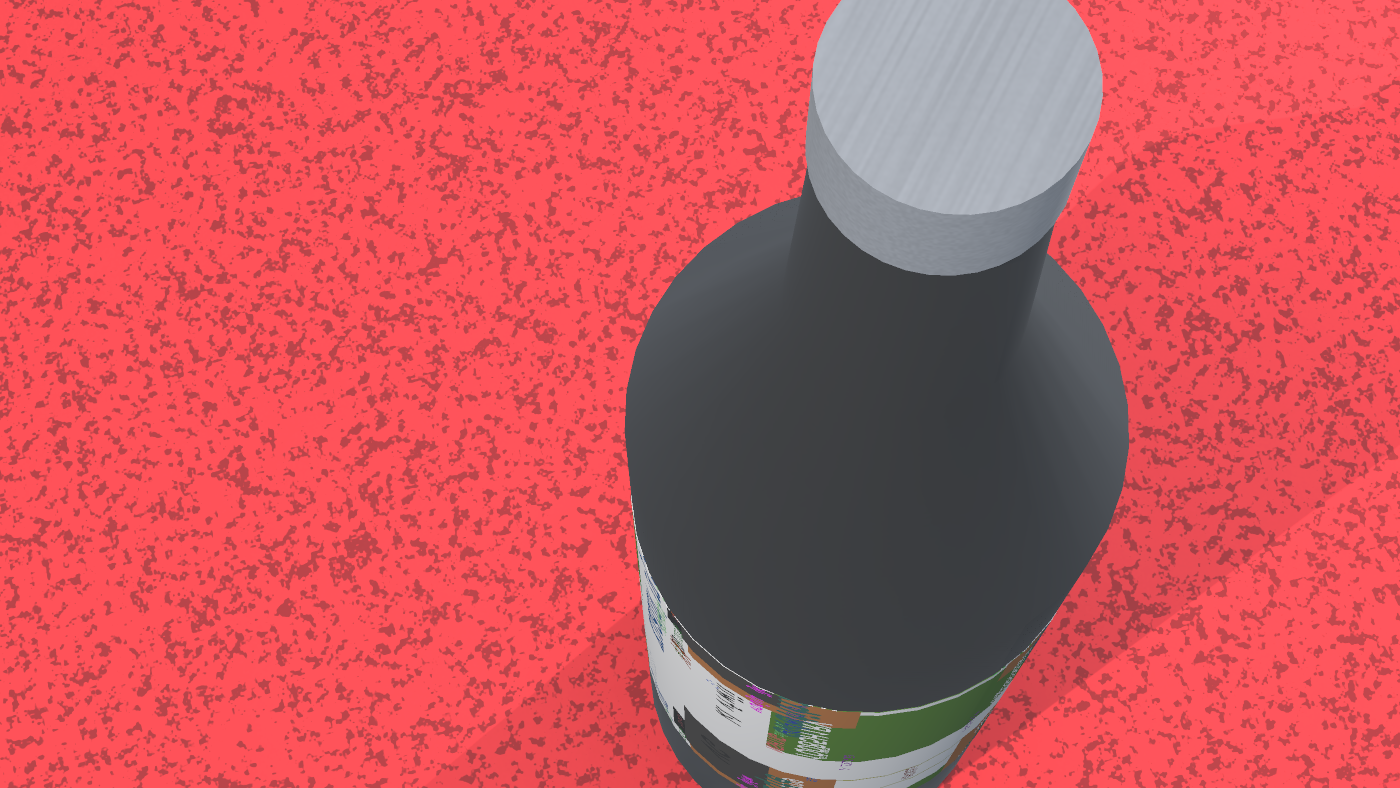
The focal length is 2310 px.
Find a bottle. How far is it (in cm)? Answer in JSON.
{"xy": [879, 412], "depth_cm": 29.4}
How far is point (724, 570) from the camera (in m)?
0.332
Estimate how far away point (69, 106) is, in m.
0.568
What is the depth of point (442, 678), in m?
0.523
